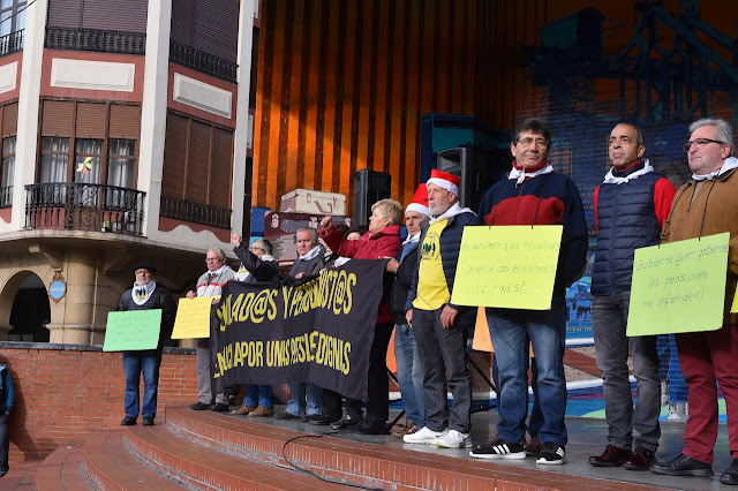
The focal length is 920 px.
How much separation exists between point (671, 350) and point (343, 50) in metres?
9.67

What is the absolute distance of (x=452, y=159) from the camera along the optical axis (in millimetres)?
8805

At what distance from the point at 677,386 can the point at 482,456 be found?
270 inches

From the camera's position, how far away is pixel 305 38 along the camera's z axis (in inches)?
723

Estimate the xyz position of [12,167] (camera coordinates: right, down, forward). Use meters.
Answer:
(-7.76, -1.69, 19.95)

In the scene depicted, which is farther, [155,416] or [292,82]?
[292,82]

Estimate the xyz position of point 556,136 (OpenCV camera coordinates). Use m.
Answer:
(2.67, -1.55, 13.07)

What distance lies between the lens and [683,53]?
12078 millimetres

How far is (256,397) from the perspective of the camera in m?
8.49

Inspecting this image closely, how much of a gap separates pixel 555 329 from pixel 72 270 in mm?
16281

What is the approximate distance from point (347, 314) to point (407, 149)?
11.8 metres

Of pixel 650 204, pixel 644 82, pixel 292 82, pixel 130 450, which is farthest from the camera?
pixel 292 82

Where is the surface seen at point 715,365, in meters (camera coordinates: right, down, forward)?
(1.49, 0.52, 3.94)

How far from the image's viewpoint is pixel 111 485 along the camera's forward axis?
640cm

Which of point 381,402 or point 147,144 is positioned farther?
point 147,144

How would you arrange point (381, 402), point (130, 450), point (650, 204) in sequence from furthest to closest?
point (130, 450) > point (381, 402) > point (650, 204)

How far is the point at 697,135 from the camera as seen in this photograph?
4.13m

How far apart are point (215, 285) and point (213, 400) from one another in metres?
1.24

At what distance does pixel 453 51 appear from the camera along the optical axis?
55.4 ft

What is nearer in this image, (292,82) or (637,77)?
(637,77)

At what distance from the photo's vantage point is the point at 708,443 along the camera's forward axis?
13.1 feet

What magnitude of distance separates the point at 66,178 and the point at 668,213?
55.8 feet

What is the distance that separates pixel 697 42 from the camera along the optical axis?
1195 centimetres
